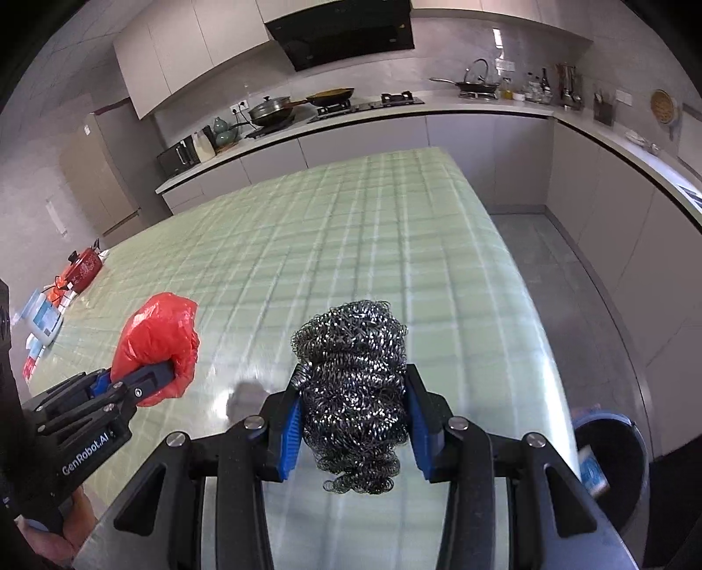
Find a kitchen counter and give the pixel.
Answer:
(395, 110)

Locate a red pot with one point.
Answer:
(83, 268)

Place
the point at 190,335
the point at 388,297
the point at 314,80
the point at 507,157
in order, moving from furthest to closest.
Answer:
1. the point at 314,80
2. the point at 507,157
3. the point at 388,297
4. the point at 190,335

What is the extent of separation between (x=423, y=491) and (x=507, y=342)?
0.12 m

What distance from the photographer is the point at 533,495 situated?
1.69 inches

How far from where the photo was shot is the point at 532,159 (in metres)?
1.23

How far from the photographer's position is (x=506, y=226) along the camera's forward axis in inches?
59.79

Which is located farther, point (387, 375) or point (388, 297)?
point (388, 297)

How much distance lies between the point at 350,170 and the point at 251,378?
0.41 meters

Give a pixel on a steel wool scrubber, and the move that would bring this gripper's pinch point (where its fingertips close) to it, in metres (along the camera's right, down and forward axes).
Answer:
(351,377), offset (-0.001, -0.009, -0.035)

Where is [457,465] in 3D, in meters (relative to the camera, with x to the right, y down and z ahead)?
(0.029, 0.045, 0.060)

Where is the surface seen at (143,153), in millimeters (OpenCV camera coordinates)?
(-1769, -1261, 1504)

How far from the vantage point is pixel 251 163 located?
149.9 cm

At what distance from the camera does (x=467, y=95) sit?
126.0 centimetres

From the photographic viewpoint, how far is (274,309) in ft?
0.84

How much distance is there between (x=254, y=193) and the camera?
514 millimetres

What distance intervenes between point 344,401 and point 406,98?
1825 mm

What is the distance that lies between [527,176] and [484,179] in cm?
31.4

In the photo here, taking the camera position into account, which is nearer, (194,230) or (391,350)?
(391,350)

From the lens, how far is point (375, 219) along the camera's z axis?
323mm

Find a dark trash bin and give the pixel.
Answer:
(614, 465)
